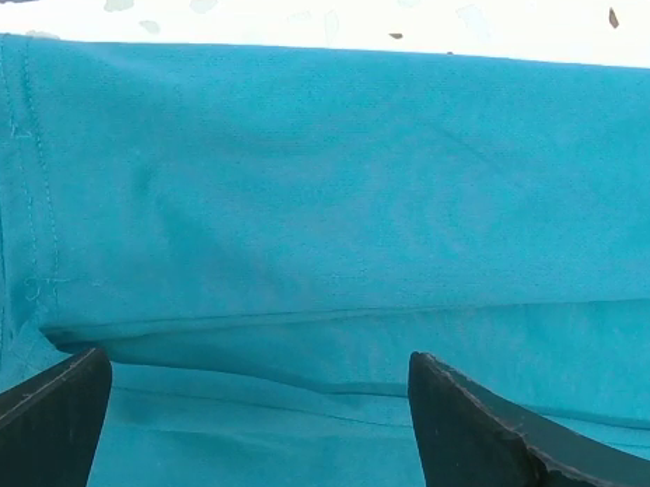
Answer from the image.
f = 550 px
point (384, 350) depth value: 0.227 meters
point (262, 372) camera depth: 0.219 meters
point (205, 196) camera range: 0.216 meters
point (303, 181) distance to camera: 0.223 meters
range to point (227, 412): 0.215 meters
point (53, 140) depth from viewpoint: 0.205 meters
